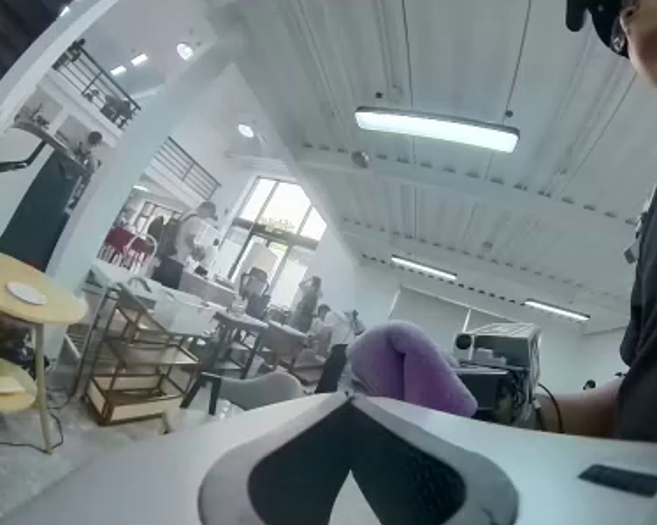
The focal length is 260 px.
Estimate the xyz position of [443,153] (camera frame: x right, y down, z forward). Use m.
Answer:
(1.048, -1.012, 2.213)

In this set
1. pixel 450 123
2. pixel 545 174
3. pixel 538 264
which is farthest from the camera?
pixel 538 264

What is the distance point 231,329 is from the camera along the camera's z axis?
8.588 feet

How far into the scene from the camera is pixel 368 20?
4.447 ft

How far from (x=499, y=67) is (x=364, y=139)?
1457 mm

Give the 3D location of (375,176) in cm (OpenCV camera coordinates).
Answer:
(47.7, -90.0, 266.3)

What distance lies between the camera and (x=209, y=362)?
2593 mm

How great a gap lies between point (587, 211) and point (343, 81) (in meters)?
2.55

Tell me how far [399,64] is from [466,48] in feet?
1.60

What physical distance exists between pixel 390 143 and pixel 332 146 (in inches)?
28.64

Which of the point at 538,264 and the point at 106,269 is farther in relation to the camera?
the point at 538,264

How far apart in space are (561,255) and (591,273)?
25.42 inches

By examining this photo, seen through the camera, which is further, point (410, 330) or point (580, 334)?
point (580, 334)

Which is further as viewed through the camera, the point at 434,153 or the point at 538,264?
the point at 538,264

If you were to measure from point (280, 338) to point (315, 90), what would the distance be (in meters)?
3.16

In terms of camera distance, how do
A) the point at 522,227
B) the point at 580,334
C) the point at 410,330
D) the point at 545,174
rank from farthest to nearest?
the point at 580,334 → the point at 522,227 → the point at 545,174 → the point at 410,330

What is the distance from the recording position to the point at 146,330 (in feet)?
4.31

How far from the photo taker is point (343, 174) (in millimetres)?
3333

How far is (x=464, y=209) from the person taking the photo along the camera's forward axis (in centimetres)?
289.1

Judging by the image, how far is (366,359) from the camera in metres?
0.18

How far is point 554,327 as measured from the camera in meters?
4.22

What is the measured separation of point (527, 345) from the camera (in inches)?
8.43

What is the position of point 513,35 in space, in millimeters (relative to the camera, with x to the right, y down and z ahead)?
(1021, -1300, 1020)
